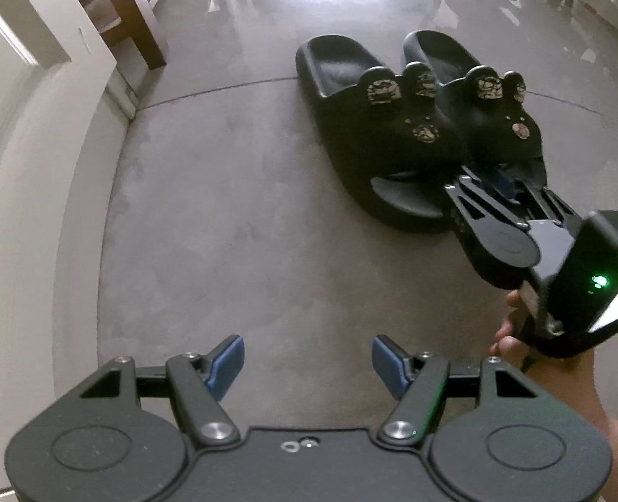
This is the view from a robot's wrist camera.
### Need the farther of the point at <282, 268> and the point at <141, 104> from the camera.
The point at <141, 104>

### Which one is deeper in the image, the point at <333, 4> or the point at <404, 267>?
The point at <333, 4>

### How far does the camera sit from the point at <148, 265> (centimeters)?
23.8 cm

